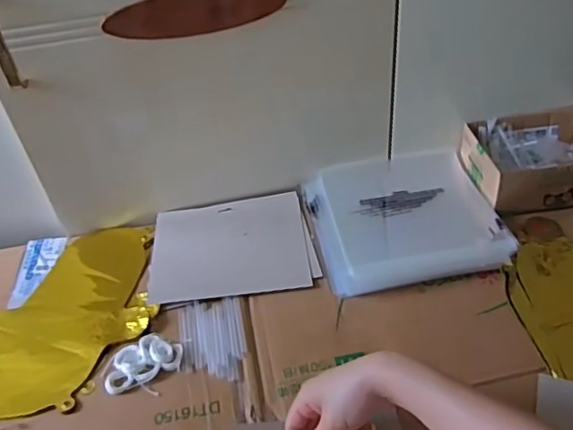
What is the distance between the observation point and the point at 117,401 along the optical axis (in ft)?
1.927

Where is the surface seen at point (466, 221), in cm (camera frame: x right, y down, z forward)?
(23.3, 0.8, 72.0)

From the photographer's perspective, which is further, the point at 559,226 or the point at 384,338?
the point at 559,226

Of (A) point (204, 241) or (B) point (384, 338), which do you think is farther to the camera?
(A) point (204, 241)

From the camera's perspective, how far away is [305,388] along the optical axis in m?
0.506

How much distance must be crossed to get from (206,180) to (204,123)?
0.087 meters

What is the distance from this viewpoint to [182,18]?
614 mm

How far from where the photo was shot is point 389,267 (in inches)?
26.75

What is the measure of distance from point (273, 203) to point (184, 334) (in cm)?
23.5

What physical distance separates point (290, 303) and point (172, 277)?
0.501 ft

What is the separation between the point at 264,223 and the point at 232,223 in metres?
0.044

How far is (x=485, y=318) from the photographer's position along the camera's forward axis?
24.57 inches

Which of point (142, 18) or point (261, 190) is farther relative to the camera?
point (261, 190)

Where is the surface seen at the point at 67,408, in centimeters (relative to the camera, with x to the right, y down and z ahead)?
(-22.0, 19.4, 58.5)

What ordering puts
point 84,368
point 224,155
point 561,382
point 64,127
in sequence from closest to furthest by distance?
1. point 561,382
2. point 84,368
3. point 64,127
4. point 224,155

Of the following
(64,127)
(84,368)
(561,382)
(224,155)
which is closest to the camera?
(561,382)

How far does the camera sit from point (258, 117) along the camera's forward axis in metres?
0.735

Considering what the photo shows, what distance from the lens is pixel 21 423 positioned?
58.2 cm

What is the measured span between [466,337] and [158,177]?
17.39 inches

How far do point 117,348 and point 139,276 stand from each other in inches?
4.32

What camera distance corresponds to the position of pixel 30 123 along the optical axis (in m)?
0.659

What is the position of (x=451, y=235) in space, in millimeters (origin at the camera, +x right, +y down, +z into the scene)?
(208, 26, 705)

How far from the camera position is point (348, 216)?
2.421ft
